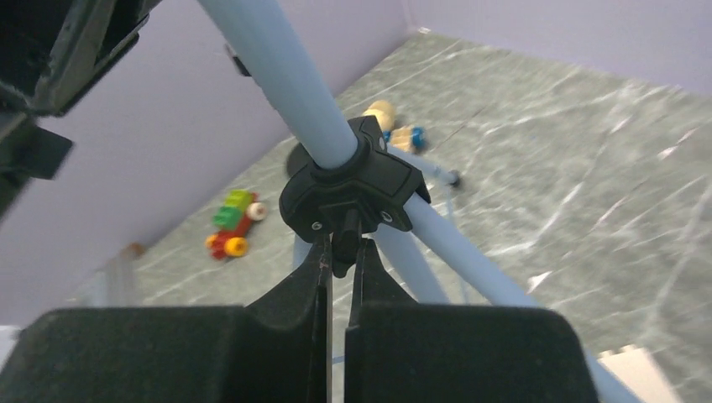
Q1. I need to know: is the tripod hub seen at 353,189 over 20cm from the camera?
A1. No.

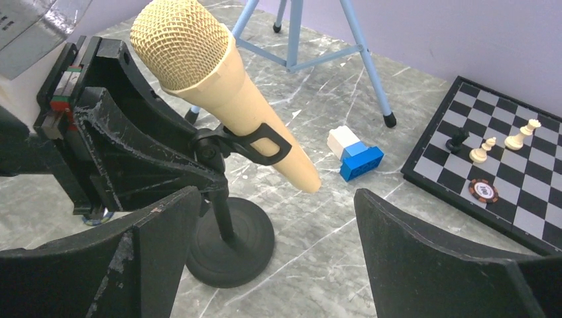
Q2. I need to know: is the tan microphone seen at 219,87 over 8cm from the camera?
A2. Yes.

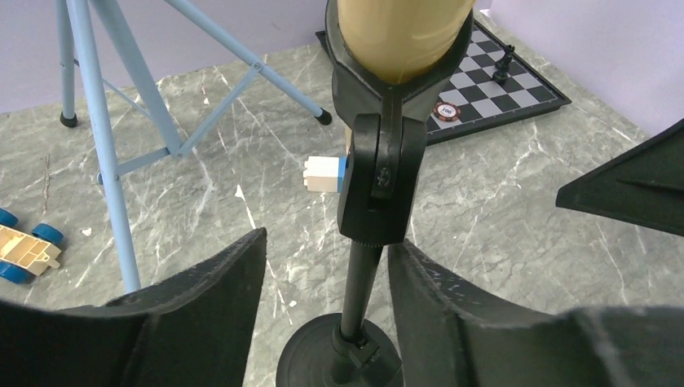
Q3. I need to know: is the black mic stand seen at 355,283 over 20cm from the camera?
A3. No.

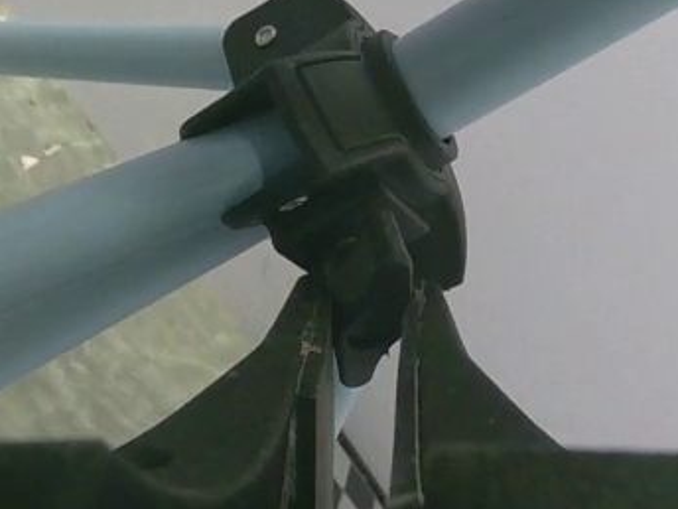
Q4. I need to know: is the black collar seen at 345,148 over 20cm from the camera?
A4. No.

